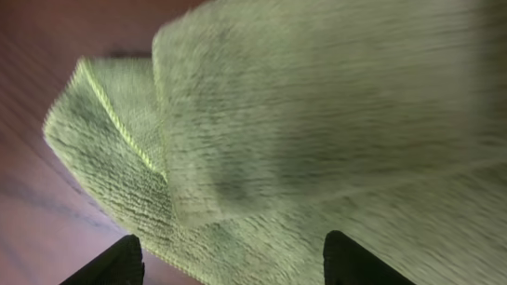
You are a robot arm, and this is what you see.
(1) Looking at this frame, how far are the fingertips from the cloth seen at column 317, row 115?
A. 28 centimeters
B. 18 centimeters
C. 8 centimeters
D. 12 centimeters
Solution: C
